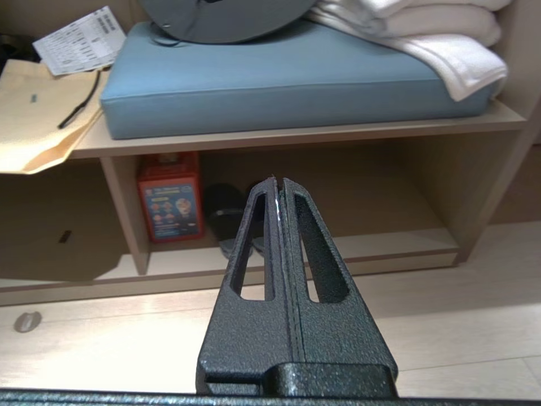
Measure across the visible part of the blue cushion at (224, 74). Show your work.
True size: about 56.6 cm
Opposite edges: (107, 82), (422, 62)
Apparent size = sqrt((422 - 107)^2 + (82 - 62)^2) = 316 px
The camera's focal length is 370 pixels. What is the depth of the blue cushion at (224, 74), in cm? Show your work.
Distance = focal length * true size / apparent size = 370 * 56.6 / 316 = 66.3 cm
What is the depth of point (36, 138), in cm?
63.7
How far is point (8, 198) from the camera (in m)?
1.08
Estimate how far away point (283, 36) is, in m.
0.77
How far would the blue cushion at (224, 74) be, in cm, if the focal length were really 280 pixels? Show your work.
Distance = focal length * true size / apparent size = 280 * 56.6 / 316 = 50.2 cm
